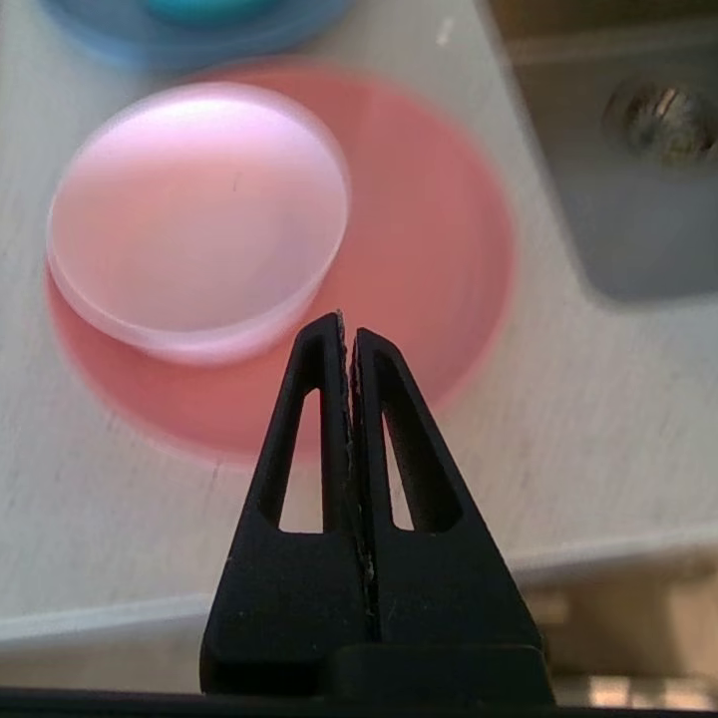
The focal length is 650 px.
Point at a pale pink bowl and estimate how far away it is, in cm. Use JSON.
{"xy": [196, 213], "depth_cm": 31.5}
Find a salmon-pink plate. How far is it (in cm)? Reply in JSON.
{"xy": [426, 260], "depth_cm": 29.5}
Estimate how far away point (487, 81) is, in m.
0.356
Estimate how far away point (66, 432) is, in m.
0.295
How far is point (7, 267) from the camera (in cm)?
33.1
